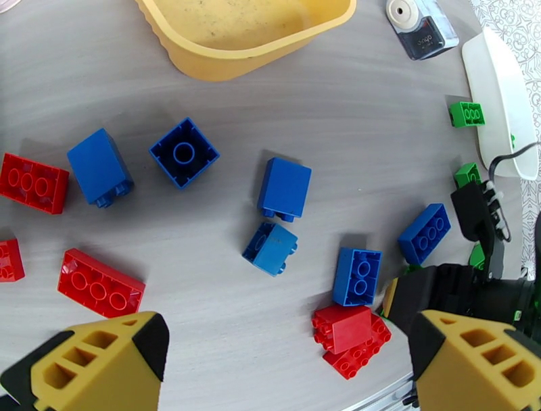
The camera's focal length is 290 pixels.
distance left right from fingers to the stray green lego? [inches] Return JSON. Positive means right.
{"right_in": 9.7}

How far is the stray green lego in front of your fingers, counting only the gripper's forward direction? [inches] Return JSON.
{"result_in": 10.2}

in the cam frame, jaws up or down toward the stray green lego
Return JSON.
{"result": "up"}

